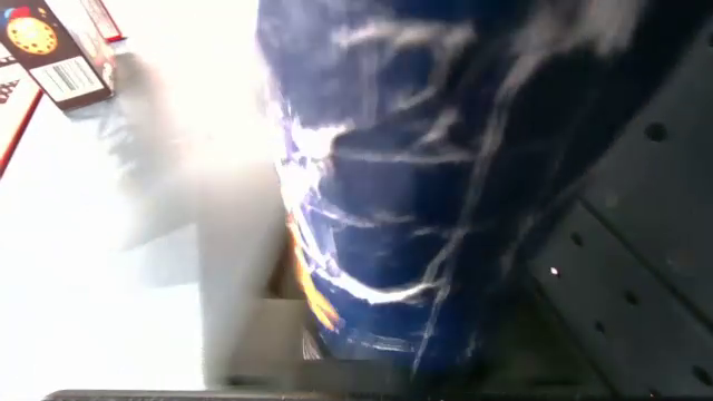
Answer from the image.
Depth-wise, how much farther is pixel <159, 68> than pixel <29, 373> in centimetres?
Answer: 17.2 centimetres
Depth-wise, how much farther is pixel <65, 247> than pixel <624, 245> in centimetres?
Answer: 9.8 centimetres
Depth-wise, how much farther is pixel <101, 49> than pixel <25, 349> in centimetres?
Answer: 15.0 centimetres
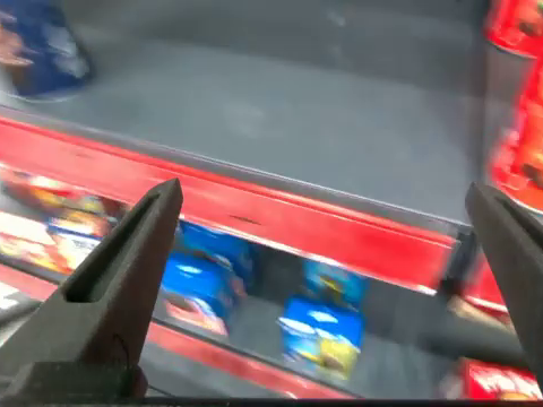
Depth-wise, how much farther is pixel <157, 122> than pixel <146, 234> in centimetres?
Answer: 18.3 centimetres
